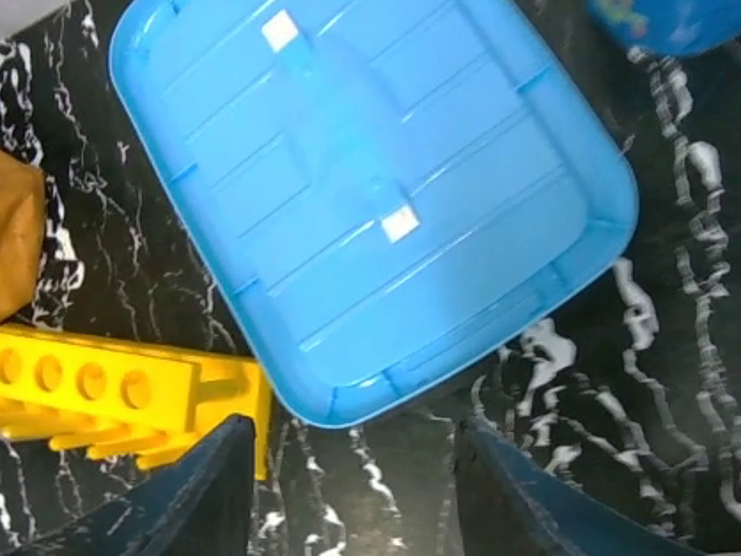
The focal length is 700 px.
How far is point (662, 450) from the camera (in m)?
0.375
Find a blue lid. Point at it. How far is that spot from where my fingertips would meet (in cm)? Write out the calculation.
Where the fingertips would meet: at (356, 436), depth ≈ 14.9 cm
Blue lid: at (358, 162), depth ≈ 43.0 cm
Forward = object depth − fingertip depth = 43.0 − 14.9 = 28.1 cm
Right of the fingertips ≈ -0.2 cm
Down from the fingertips ≈ -13.3 cm
Distance = √(forward² + right² + down²) = √(28.1² + (-0.2)² + (-13.3)²) = 31.1 cm
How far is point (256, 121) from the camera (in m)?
0.457
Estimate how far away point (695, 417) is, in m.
0.370
